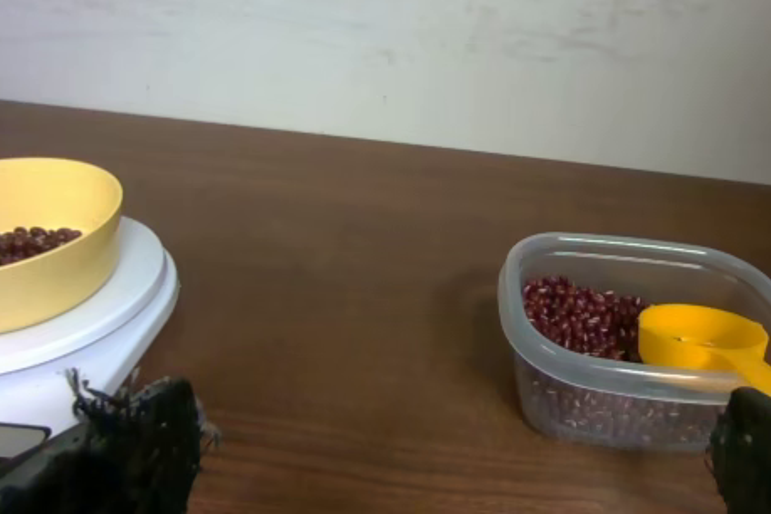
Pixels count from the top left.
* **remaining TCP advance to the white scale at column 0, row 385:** 128 mm
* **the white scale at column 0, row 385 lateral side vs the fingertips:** left
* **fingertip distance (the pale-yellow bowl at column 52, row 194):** 347 mm
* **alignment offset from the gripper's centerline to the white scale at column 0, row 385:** 223 mm left, 113 mm down
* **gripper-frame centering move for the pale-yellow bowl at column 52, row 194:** 253 mm left, 57 mm down
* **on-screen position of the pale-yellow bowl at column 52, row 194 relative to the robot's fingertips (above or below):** above
